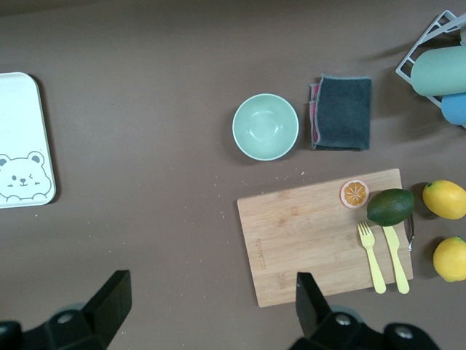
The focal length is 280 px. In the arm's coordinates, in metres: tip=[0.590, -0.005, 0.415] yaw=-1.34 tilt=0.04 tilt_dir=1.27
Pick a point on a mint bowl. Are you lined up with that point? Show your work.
Mint bowl: at (266, 125)
Where the gripper would land: (234, 185)
Offset right in the image ≈ 0.064 m
Offset up in the image ≈ 0.119 m
Image right, in the arm's axes = (cos(yaw), sin(yaw)) = (cos(-1.34), sin(-1.34)) = (0.229, -0.973)
Image up, in the arm's axes = (-sin(yaw), cos(yaw)) = (0.973, 0.229)
Move = offset right × image right + offset up × image up = 0.064 × (0.229, -0.973) + 0.119 × (0.973, 0.229) = (0.130, -0.035) m
New position = tip + move = (0.590, -0.005) + (0.130, -0.035) = (0.720, -0.040) m
Distance to move = √(0.130² + (-0.035)²) = 0.135 m
Lined up (within 0.02 m)? 0.135 ≥ 0.02, so no
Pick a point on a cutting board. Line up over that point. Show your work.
Cutting board: at (300, 229)
Where the gripper would land: (234, 185)
Offset right in the image ≈ 0.132 m
Offset up in the image ≈ -0.089 m
Image right, in the arm's axes = (cos(yaw), sin(yaw)) = (cos(-1.34), sin(-1.34)) = (0.229, -0.973)
Image up, in the arm's axes = (-sin(yaw), cos(yaw)) = (0.973, 0.229)
Move = offset right × image right + offset up × image up = 0.132 × (0.229, -0.973) + (-0.089) × (0.973, 0.229) = (-0.056, -0.149) m
New position = tip + move = (0.590, -0.005) + (-0.056, -0.149) = (0.534, -0.154) m
Distance to move = √((-0.056)² + (-0.149)²) = 0.159 m
Already lined up (within 0.02 m)? 0.159 ≥ 0.02, so no
